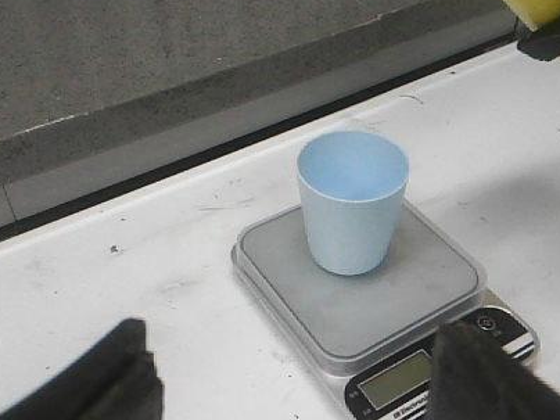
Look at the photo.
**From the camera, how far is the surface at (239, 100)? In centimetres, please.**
62.2 cm

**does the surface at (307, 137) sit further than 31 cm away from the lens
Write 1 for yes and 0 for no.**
1

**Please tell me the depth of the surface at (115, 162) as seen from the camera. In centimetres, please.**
59.8 cm

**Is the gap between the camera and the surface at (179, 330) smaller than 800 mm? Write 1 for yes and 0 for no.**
1

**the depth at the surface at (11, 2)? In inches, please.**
21.1 in

